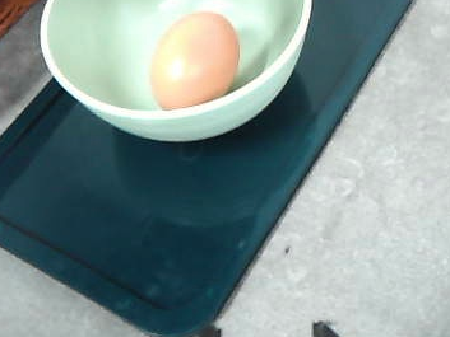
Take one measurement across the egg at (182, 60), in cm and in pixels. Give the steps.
Real span ≈ 4.5 cm
Endpoints: (152, 60), (239, 60)
Span in pixels = 239 - 152 = 87 px
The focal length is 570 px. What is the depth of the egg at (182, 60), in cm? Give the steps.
Distance from the camera = focal length * real span / span in pixels = 570 * 4.5 / 87 = 29.5 cm
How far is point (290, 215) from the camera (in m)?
0.29
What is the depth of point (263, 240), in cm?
28.4
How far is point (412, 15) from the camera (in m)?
0.34
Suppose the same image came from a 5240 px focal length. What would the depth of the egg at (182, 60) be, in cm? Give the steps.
Distance from the camera = focal length * real span / span in pixels = 5240 * 4.5 / 87 = 271.0 cm
